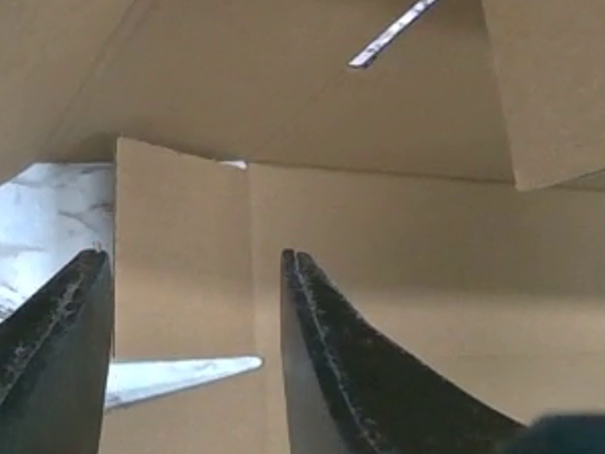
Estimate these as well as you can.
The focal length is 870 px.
The point at <41, 101> sits 7.3 inches from the camera.
The estimated depth of the point at <567, 386> from the camera is 12.6 inches.
The distance from the camera to the point at <305, 172> is 10.9 inches.
Depth comparison of the point at <601, 436> and the point at <299, 132>: the farther is the point at <299, 132>.
The actual distance between the point at <305, 172> and the point at <601, 436> is close to 9.5 inches.
The distance from the camera to the point at <216, 37> is 7.4 inches.
